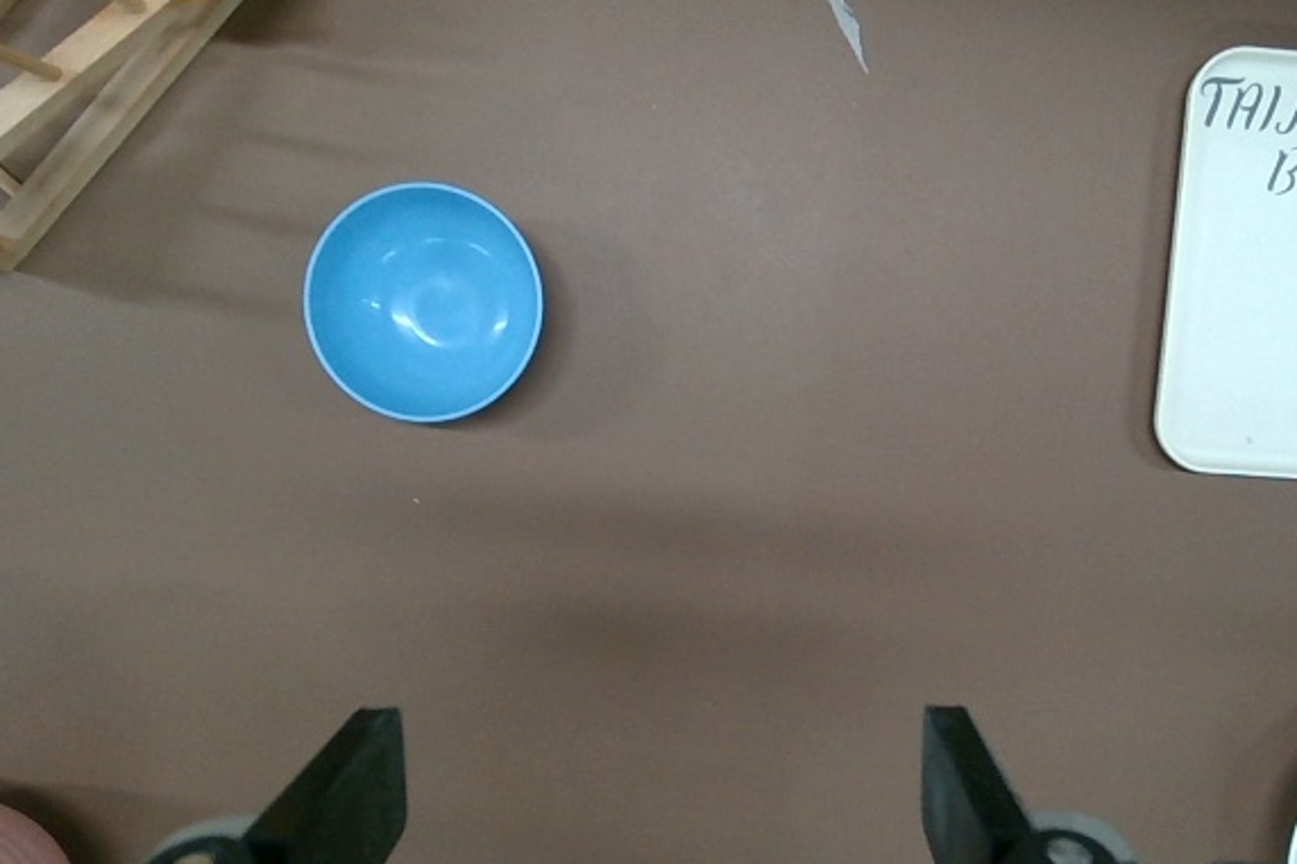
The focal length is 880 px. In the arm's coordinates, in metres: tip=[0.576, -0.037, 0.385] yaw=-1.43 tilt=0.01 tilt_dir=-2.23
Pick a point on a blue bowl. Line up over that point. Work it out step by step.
Blue bowl: pixel (425, 286)
Going straight down, the gripper lands at: (701, 433)
Offset right in the picture ≈ -0.163 m
Offset up in the picture ≈ 0.095 m
Picture right, in the arm's axes = (cos(yaw), sin(yaw)) = (cos(-1.43), sin(-1.43)) = (0.140, -0.990)
Picture up, in the arm's axes = (-sin(yaw), cos(yaw)) = (0.990, 0.140)
Move = offset right · picture right + offset up · picture up = -0.163 · (0.140, -0.990) + 0.095 · (0.990, 0.140) = (0.071, 0.175) m
New position = tip + move = (0.576, -0.037) + (0.071, 0.175) = (0.647, 0.138) m
Length of the move = √(0.071² + 0.175²) = 0.189 m
Lined up before the move (within 0.02 m)? 0.189 ≥ 0.02, so no
